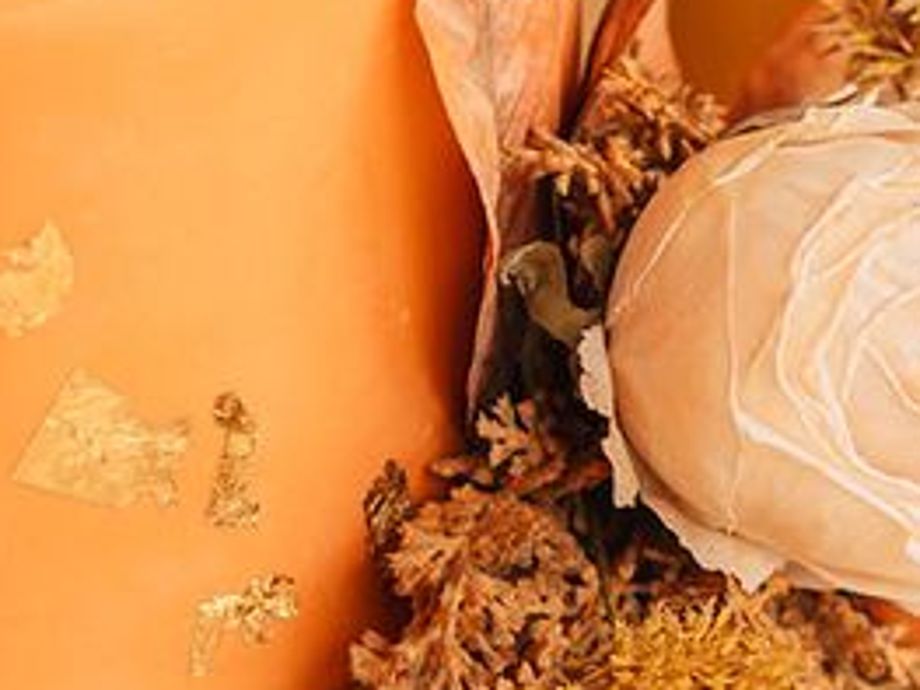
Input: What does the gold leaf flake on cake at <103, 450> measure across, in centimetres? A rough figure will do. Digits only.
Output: 2
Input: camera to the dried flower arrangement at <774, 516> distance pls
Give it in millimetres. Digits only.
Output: 754
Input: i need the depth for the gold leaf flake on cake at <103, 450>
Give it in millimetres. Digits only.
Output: 769
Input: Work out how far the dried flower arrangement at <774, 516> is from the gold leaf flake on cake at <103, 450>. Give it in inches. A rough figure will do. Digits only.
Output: 3
